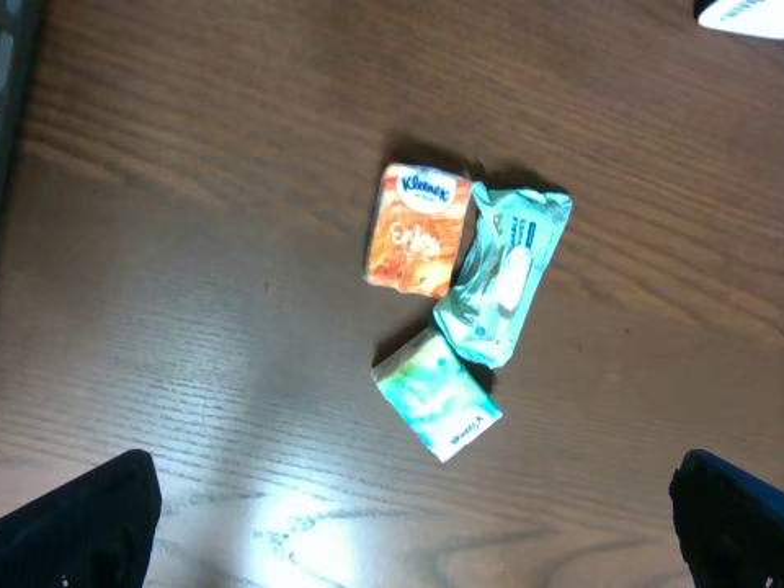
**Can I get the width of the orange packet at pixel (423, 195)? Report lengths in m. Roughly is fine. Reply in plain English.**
From the image, the width of the orange packet at pixel (423, 195) is estimated at 0.05 metres.

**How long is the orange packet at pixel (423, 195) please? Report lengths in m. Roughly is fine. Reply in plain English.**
Taking its longest dimension, the orange packet at pixel (423, 195) measures about 0.07 metres.

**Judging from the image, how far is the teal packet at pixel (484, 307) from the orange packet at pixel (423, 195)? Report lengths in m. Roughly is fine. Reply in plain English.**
Straight-line distance, the teal packet at pixel (484, 307) to the orange packet at pixel (423, 195): 0.08 metres.

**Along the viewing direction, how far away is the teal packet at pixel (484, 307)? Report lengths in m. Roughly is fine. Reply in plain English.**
From where the picture was taken, the teal packet at pixel (484, 307) is about 0.33 metres away.

